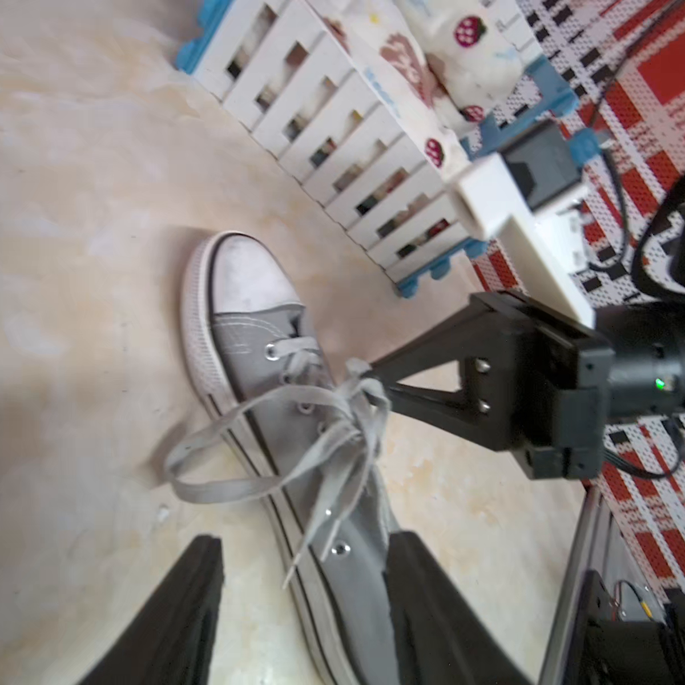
gripper lateral delta to the white toe cap: 27 millimetres to the left
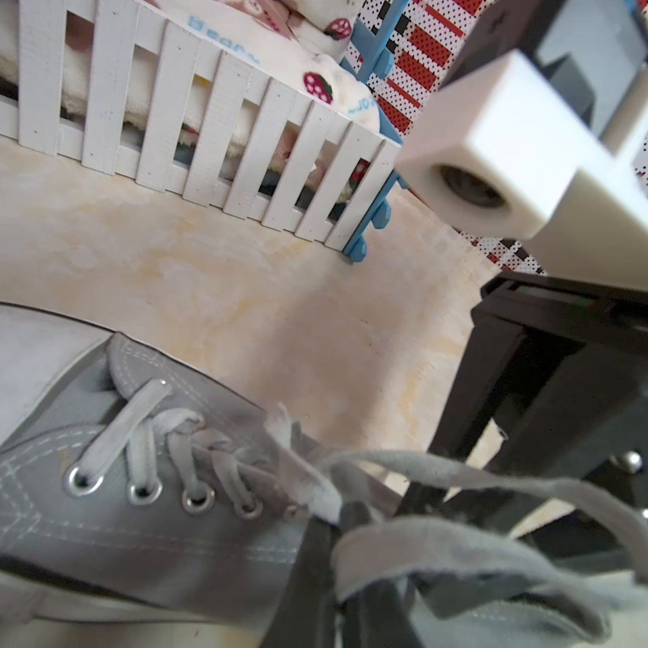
gripper lateral delta to the shoe: 80 millimetres to the left
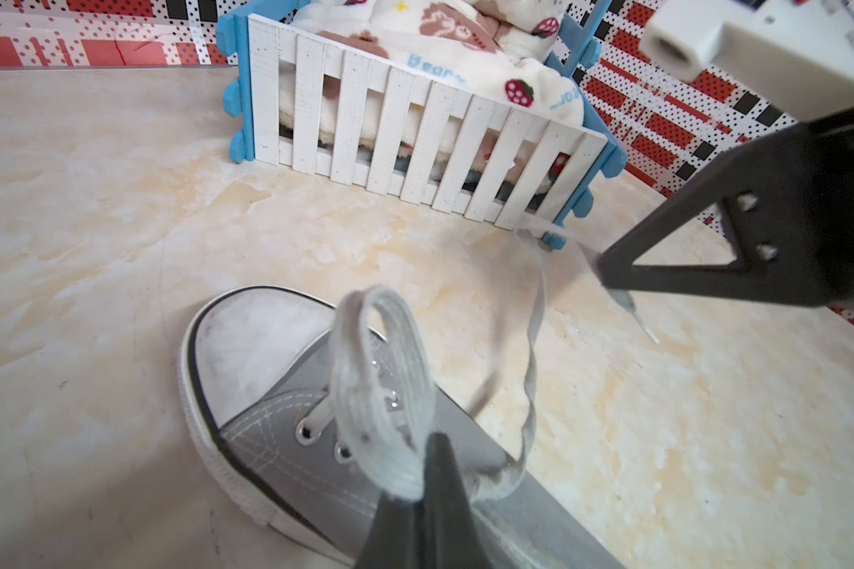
gripper lateral delta to the sneaker: 49 millimetres to the left
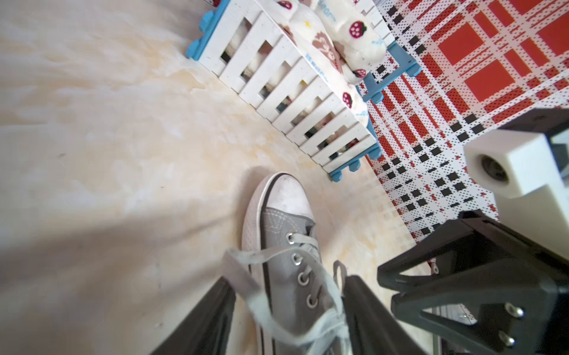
gripper lateral delta to the sneaker: 9 millimetres to the left
